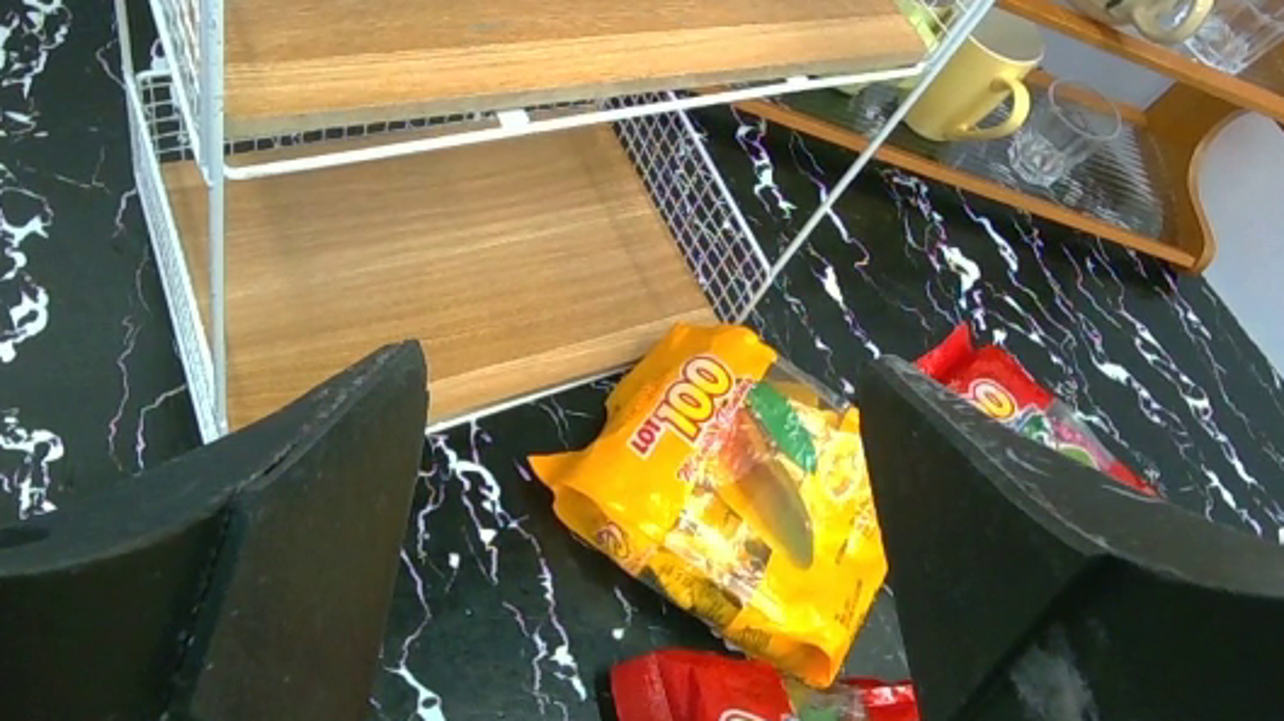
hey, in this photo is the orange-yellow bag seen at x=722, y=486 on the left or right side of the yellow mug? Left
If the orange-yellow bag seen at x=722, y=486 stays put, does the yellow mug need a nudge closer to the camera or farther from the camera to meet it? Closer
Moving the yellow mug toward the orange-yellow bag seen at x=722, y=486: up or down, as seen in the picture? Down
Does the width of the orange-yellow bag seen at x=722, y=486 exceed 110 mm? Yep
